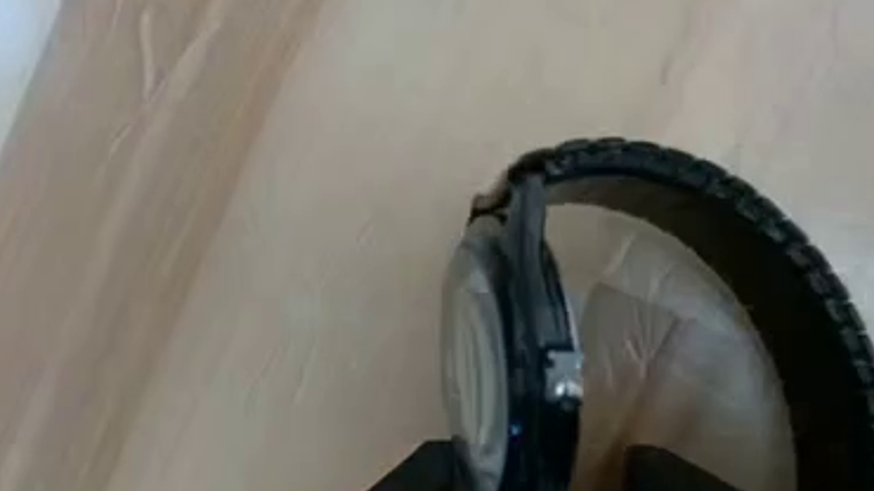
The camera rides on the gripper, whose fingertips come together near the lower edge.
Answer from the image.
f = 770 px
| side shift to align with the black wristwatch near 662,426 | Right by 1.6 centimeters. |
